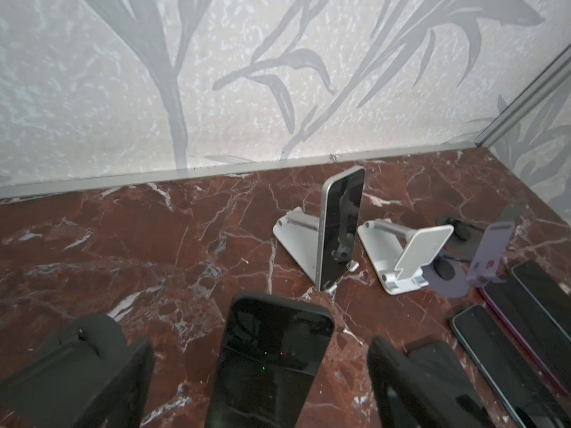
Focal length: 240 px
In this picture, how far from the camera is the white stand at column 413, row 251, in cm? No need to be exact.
Its depth is about 34 cm.
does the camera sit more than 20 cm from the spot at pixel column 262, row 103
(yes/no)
Yes.
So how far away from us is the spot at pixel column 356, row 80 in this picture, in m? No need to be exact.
It's roughly 0.43 m from the lens.
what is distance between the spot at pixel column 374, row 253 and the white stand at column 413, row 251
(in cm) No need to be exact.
I'd say 7 cm.
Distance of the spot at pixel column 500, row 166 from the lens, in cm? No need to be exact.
About 66 cm.
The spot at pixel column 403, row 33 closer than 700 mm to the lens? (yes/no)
Yes.
